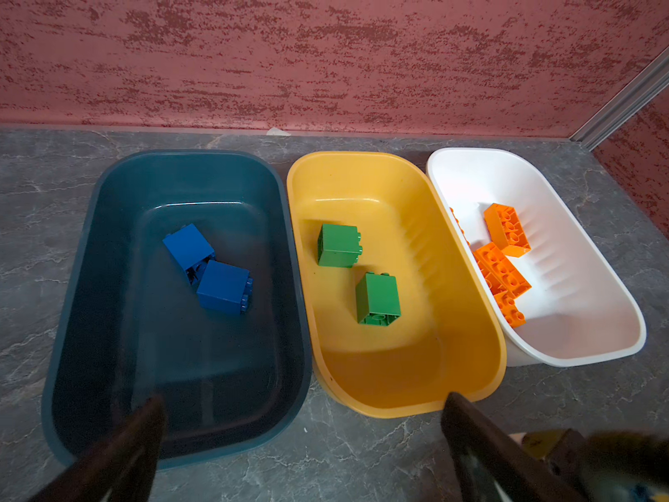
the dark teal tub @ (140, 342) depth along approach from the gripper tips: 12.5 centimeters
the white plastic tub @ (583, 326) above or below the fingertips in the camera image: above
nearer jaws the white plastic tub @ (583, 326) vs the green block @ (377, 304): the green block
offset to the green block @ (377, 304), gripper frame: 7.2 centimeters to the right, 7.4 centimeters down, 15.3 centimeters forward
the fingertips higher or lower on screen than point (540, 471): higher
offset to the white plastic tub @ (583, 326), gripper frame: 30.8 centimeters to the right, 12.1 centimeters down, 17.3 centimeters forward
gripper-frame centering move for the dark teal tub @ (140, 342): 13.9 centimeters to the left, 9.0 centimeters down
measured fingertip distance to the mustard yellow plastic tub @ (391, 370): 20.2 centimeters
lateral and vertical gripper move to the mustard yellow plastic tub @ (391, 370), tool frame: 8.6 centimeters to the right, 12.9 centimeters down
